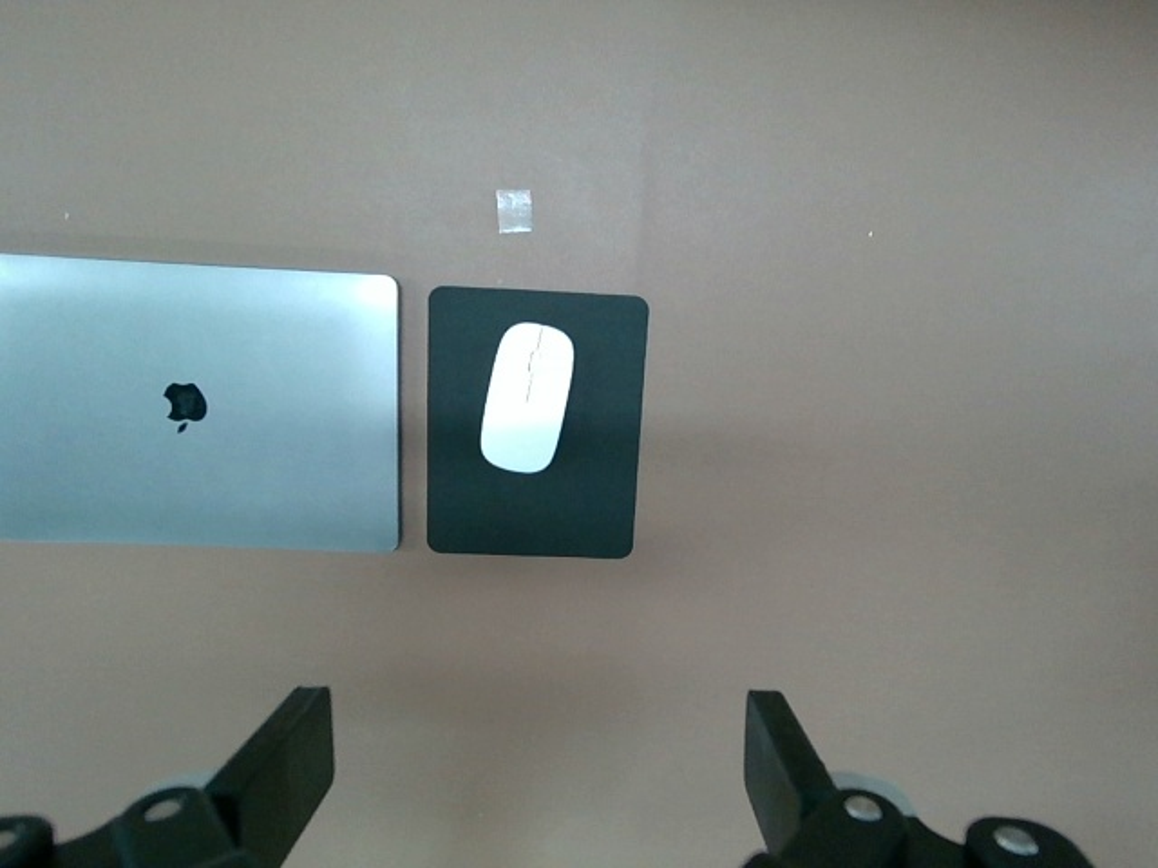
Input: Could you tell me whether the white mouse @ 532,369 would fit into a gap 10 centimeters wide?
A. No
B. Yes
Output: B
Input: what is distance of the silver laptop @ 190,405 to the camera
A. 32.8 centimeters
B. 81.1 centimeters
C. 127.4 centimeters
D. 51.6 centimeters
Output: D
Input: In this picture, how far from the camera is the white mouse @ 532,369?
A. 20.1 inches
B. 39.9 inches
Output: A
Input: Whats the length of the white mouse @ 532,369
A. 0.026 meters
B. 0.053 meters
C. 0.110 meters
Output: C
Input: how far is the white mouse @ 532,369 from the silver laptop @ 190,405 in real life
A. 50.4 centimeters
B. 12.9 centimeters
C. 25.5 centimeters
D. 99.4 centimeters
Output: C
